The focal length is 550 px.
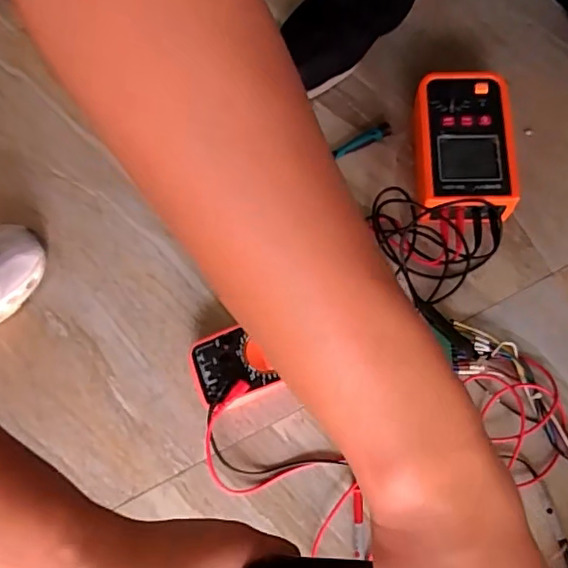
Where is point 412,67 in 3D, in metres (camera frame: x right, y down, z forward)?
(0.167, -0.278, 0.695)

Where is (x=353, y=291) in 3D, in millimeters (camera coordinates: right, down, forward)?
(27, 3, 205)

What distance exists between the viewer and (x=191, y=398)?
0.586 meters

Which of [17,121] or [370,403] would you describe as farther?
[17,121]

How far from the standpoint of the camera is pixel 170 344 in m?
0.608

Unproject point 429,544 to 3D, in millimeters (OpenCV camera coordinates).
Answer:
(59, 106, 213)

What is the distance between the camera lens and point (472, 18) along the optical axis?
69.5 centimetres

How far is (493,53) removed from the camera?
2.220ft

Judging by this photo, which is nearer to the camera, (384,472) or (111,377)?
(384,472)

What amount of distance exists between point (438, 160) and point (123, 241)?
1.210 feet

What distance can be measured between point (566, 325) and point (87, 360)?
0.521 m

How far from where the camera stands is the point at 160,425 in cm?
58.4

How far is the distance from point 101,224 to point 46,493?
0.423 meters

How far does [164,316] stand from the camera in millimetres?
615

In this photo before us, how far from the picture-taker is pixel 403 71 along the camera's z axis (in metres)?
0.700

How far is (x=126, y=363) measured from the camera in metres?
0.608

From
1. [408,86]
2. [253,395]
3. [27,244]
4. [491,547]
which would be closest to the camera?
[491,547]

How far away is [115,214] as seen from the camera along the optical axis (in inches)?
26.15

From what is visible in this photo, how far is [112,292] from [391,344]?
1.601 ft

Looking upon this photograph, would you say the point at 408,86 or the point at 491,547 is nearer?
the point at 491,547

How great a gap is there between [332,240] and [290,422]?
397 mm

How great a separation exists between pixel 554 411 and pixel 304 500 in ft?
0.884

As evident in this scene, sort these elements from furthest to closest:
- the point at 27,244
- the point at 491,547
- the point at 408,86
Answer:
the point at 408,86, the point at 27,244, the point at 491,547
